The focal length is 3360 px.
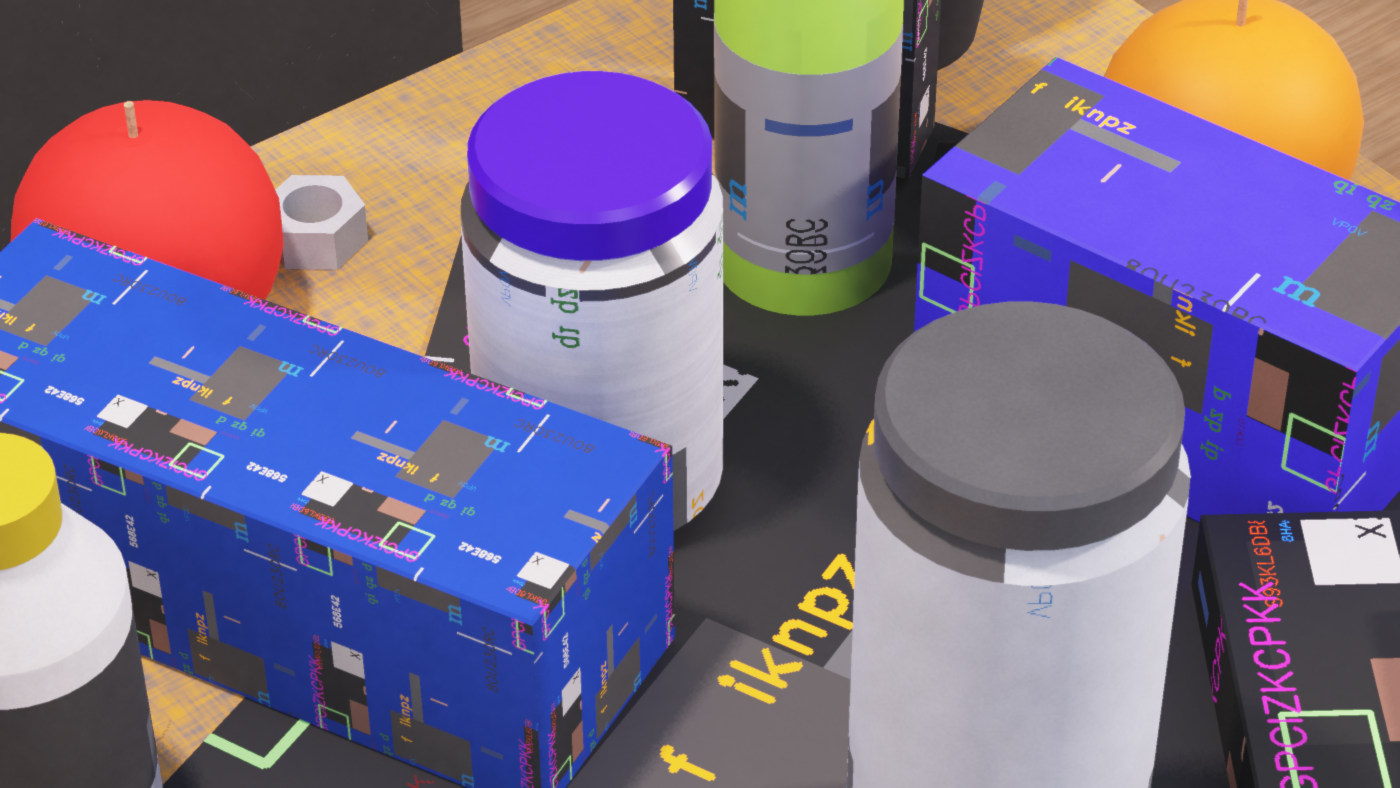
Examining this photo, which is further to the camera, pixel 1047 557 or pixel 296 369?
pixel 296 369

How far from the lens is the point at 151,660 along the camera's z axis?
83.6 centimetres

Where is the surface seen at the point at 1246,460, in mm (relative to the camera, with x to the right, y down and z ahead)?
(137, 17, 845)

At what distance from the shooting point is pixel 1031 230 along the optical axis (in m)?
0.847

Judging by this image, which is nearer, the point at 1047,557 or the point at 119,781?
the point at 1047,557

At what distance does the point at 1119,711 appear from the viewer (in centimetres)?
70.3

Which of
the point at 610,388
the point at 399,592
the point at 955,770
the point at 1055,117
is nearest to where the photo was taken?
the point at 955,770

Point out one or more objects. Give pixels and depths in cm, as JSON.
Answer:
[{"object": "nut", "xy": [331, 219], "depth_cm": 94.2}]

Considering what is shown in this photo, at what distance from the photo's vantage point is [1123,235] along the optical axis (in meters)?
0.841

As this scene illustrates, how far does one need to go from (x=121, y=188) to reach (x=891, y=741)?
0.277 m

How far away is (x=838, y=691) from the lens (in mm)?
826

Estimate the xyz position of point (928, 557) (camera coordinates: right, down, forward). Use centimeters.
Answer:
(4.6, 3.3, 67.4)

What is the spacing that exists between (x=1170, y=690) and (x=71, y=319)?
0.285m

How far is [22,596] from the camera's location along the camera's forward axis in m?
0.726

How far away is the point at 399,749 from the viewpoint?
80.7 cm

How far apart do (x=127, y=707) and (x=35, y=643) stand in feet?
0.125

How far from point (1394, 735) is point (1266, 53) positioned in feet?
0.702

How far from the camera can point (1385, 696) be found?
2.586 feet
